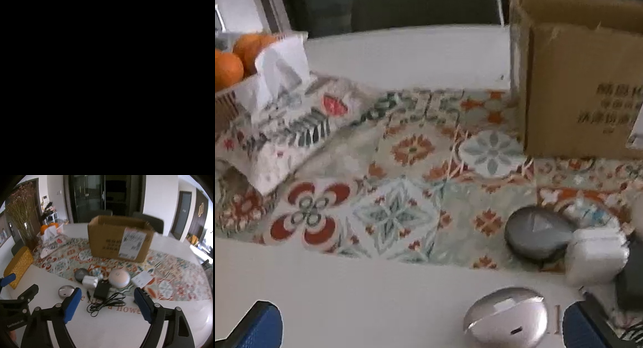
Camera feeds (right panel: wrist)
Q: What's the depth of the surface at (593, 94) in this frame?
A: Approx. 30.1 centimetres.
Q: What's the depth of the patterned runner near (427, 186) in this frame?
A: Approx. 35.8 centimetres.
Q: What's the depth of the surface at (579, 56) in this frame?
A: Approx. 27.6 centimetres.
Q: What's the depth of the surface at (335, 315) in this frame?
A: Approx. 26.2 centimetres.
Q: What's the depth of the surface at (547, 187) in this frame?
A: Approx. 33.7 centimetres.
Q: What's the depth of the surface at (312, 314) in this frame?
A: Approx. 26.3 centimetres.
